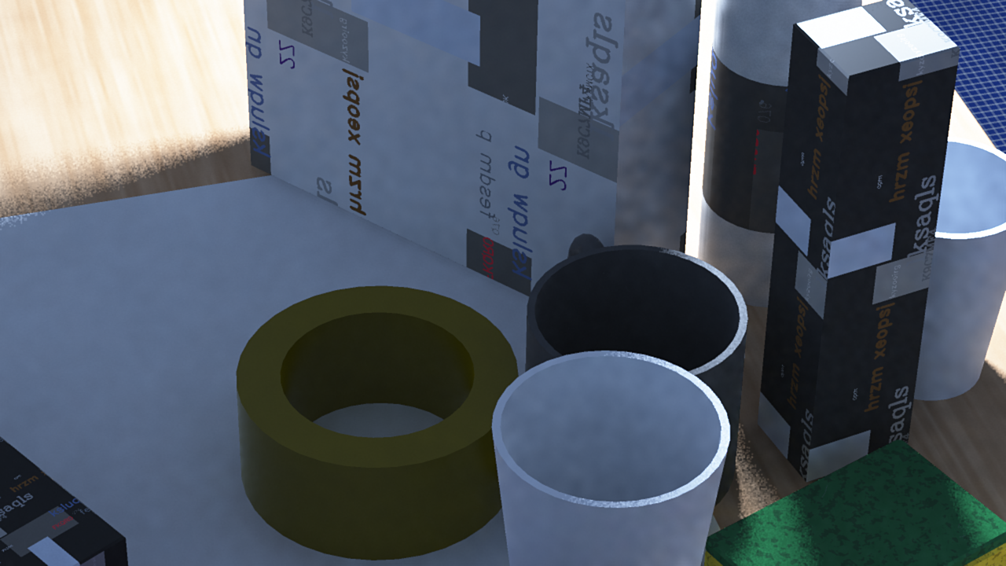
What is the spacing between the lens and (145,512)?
3.811 feet

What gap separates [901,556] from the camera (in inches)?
43.76

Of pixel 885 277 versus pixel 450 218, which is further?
pixel 450 218

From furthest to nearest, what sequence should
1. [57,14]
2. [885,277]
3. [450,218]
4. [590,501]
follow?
[57,14], [450,218], [885,277], [590,501]

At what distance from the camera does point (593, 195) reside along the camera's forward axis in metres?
1.213

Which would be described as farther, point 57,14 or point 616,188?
point 57,14

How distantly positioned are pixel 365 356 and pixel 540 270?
0.323 ft

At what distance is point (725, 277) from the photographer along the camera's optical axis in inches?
45.65

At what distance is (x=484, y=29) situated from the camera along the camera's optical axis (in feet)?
3.947

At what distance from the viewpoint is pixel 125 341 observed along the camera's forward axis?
124.4cm

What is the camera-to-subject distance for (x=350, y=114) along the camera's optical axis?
128.2cm

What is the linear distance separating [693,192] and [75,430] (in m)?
0.309

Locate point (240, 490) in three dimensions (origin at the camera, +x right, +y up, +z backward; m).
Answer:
(-0.104, -0.082, -1.172)

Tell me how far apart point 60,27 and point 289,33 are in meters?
0.196

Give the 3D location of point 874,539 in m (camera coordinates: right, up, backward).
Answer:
(0.141, -0.097, -1.118)

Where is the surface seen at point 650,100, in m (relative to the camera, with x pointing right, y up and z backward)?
(0.060, 0.074, -1.197)

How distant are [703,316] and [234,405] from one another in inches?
7.74

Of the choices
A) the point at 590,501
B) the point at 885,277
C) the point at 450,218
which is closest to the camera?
the point at 590,501

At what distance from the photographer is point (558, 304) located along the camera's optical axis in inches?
46.19

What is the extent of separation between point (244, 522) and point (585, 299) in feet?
0.533

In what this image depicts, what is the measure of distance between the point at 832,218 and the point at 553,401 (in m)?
0.128

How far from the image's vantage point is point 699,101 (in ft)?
4.561

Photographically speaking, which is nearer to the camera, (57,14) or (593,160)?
(593,160)
